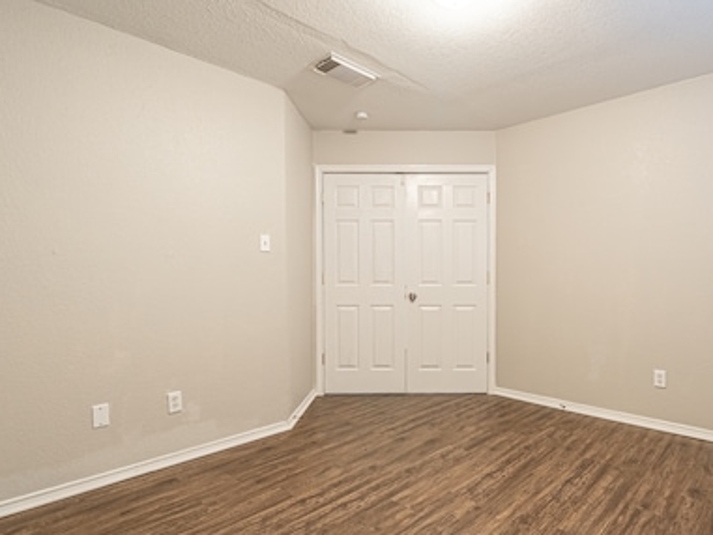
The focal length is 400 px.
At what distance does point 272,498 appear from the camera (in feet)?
7.04

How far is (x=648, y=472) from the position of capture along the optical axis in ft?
6.81

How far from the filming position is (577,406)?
10.2 feet

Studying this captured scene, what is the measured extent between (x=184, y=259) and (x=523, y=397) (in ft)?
9.80

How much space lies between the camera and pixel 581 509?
1.79 meters

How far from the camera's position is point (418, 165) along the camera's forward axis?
3.82m

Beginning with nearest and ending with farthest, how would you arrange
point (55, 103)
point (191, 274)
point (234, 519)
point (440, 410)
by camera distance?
point (234, 519)
point (55, 103)
point (191, 274)
point (440, 410)

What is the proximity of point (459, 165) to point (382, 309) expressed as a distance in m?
1.58

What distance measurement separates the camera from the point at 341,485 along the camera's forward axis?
222cm

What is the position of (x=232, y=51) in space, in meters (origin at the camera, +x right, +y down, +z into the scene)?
(-0.71, -1.31, 2.63)

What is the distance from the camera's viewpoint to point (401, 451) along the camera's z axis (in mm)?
2576

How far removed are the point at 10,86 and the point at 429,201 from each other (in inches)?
113

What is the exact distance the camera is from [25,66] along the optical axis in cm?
227

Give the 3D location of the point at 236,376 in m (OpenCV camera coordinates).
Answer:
(-0.78, 0.77, 2.91)

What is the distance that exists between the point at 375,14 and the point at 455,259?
2.28 metres

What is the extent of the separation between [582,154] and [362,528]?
3.12 m

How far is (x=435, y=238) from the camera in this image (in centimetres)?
385

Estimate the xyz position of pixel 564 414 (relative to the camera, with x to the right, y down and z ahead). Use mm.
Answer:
(1753, 1229, 3089)

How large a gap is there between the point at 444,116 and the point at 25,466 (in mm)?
3547

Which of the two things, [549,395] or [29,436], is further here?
[549,395]

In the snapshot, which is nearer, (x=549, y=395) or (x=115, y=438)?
(x=115, y=438)

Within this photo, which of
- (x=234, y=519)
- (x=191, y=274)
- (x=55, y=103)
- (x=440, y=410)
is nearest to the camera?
(x=234, y=519)

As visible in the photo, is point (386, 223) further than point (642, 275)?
Yes
